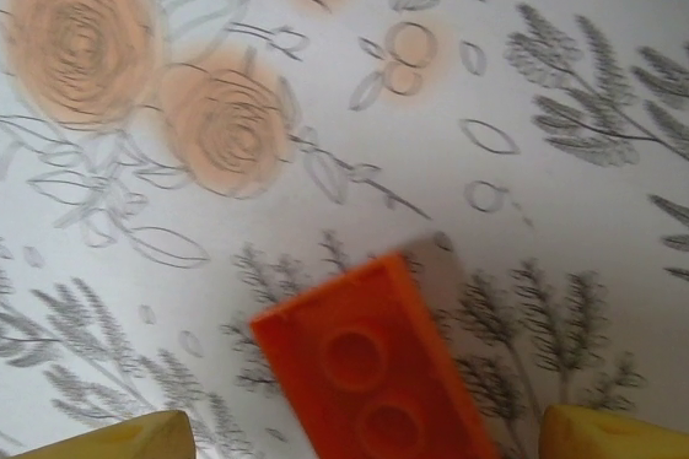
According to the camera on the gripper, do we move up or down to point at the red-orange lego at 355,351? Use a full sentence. In image space, the end effector points at the red-orange lego at 355,351 after moving up.
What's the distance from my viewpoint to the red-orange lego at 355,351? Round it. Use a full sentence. As far as I can tell, the red-orange lego at 355,351 is 4 inches from the camera.
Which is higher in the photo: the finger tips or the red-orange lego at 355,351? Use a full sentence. The red-orange lego at 355,351 is higher in the photo.
